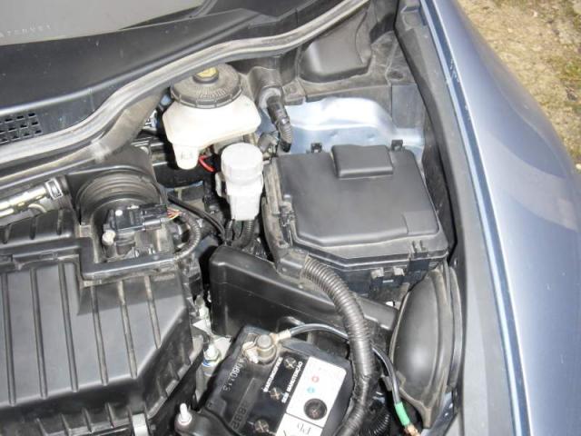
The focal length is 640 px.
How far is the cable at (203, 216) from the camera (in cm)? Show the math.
Edge pixels: (167, 193), (226, 238)
Actual size ≈ 10.0 cm
Apparent size = √((226 − 167)² + (238 − 193)²) = 74 px
Distance = focal length × actual size ÷ apparent size = 640 × 10.0 ÷ 74 = 86.5 cm
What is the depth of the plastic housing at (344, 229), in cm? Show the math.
Edge pixels: (265, 233), (445, 233)
Actual size ≈ 23.8 cm
Apparent size = 445 − 265 = 180 px
Distance = focal length × actual size ÷ apparent size = 640 × 23.8 ÷ 180 = 84.6 cm
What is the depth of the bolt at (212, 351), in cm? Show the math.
Edge pixels: (212, 338), (212, 364)
Actual size ≈ 3.2 cm
Apparent size = 364 − 338 = 26 px
Distance = focal length × actual size ÷ apparent size = 640 × 3.2 ÷ 26 = 78.8 cm
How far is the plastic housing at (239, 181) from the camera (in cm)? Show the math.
Edge pixels: (242, 142), (242, 221)
Actual size ≈ 10.0 cm
Apparent size = 221 − 142 = 79 px
Distance = focal length × actual size ÷ apparent size = 640 × 10.0 ÷ 79 = 81.0 cm
